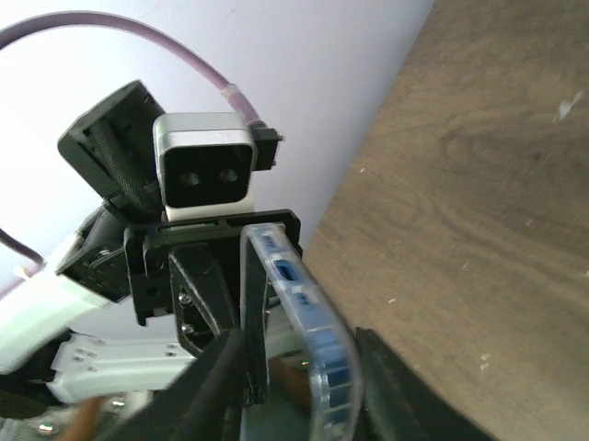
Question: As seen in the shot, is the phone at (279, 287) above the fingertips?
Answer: yep

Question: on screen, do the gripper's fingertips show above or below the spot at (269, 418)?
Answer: above

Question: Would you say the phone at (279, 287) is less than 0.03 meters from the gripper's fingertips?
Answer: yep

